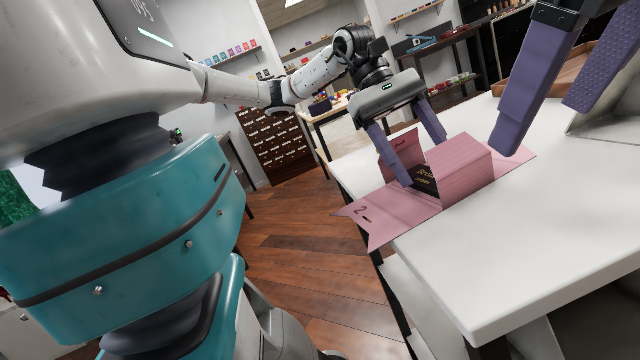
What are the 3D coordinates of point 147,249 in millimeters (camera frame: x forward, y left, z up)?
(242, 144, -58)

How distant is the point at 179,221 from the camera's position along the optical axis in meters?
0.256

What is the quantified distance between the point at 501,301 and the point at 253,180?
3.855m

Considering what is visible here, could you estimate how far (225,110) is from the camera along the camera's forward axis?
3.655 m

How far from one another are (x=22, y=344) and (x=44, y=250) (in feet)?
9.188

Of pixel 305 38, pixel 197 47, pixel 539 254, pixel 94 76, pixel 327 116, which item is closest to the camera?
pixel 94 76

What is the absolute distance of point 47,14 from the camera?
0.180 m

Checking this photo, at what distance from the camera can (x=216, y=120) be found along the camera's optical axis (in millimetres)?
3670

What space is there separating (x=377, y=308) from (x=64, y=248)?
53.88 inches

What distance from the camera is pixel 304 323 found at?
1.479 meters

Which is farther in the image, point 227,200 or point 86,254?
point 227,200

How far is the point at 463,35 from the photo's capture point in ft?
11.083

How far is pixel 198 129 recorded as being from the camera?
3663 mm

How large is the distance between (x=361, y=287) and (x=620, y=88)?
1.339 m

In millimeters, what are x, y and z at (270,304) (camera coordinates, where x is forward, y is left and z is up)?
(645, 110, -276)

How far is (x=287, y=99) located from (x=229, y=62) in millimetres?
3173

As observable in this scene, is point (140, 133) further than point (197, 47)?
No

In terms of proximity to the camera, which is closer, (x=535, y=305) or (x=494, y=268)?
(x=535, y=305)

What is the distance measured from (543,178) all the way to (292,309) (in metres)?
1.474

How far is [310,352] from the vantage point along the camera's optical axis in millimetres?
622

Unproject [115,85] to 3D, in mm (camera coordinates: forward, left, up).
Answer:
(208, 147, 68)

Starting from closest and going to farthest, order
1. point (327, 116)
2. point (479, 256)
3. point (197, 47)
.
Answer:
point (479, 256), point (327, 116), point (197, 47)

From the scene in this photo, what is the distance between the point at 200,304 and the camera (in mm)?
410
